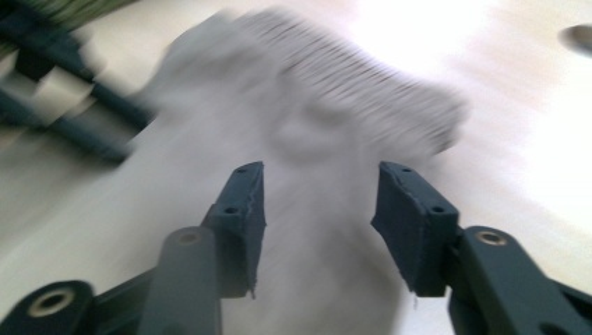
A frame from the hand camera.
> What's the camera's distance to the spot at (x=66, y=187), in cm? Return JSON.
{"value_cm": 19.1}
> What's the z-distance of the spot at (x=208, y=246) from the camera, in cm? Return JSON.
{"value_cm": 6.3}
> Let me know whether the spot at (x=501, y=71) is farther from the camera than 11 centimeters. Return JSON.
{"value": true}
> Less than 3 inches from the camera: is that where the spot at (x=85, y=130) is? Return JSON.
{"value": false}
